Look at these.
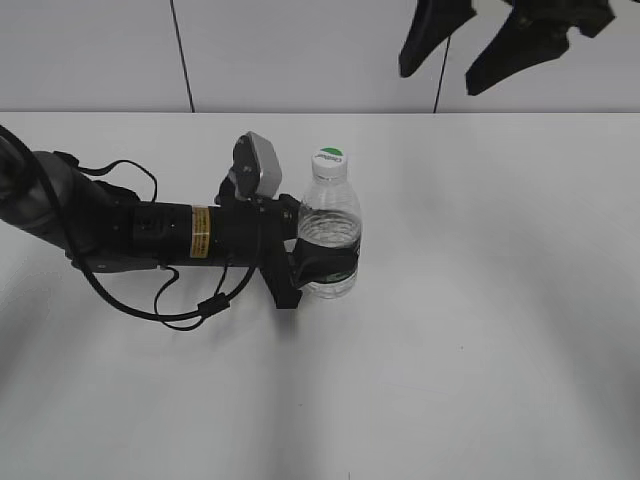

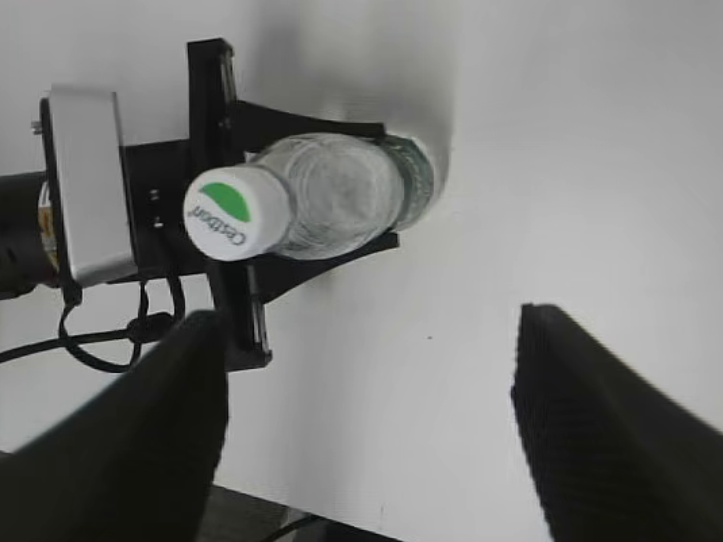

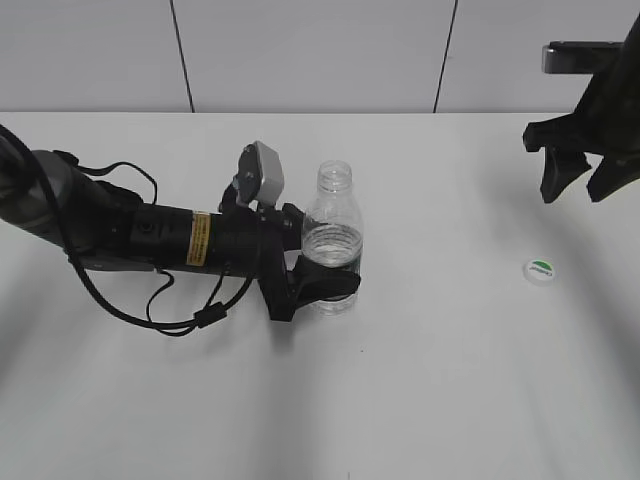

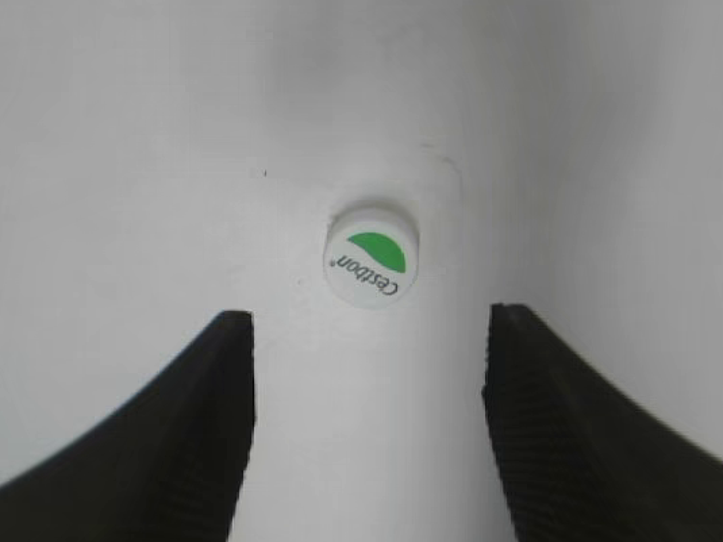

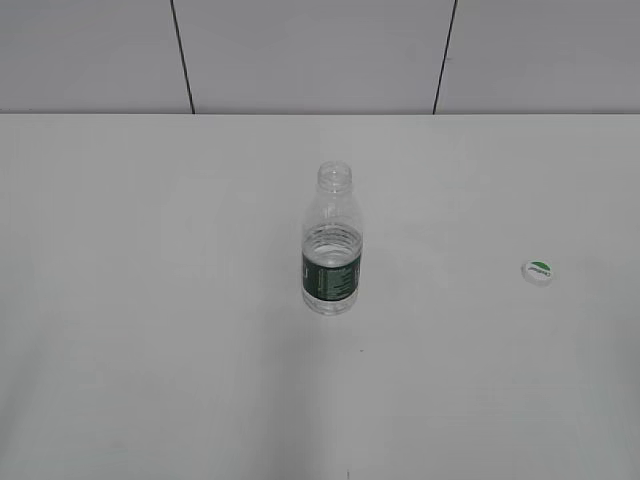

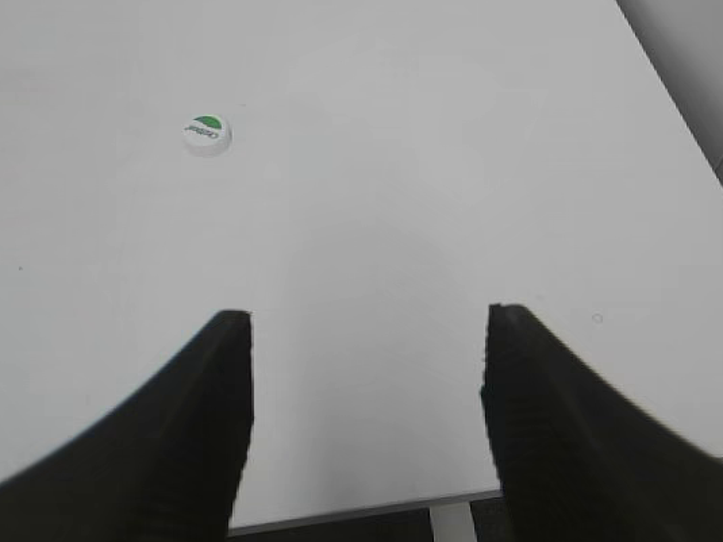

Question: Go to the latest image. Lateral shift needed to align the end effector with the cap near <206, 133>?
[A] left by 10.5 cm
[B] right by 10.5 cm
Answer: A

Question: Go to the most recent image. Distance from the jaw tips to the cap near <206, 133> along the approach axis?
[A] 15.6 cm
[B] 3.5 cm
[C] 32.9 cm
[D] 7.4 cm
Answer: C

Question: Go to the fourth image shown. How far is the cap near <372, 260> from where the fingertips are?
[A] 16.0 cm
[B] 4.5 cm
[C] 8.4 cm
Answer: C

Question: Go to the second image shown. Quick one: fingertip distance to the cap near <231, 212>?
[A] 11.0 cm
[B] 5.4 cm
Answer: A

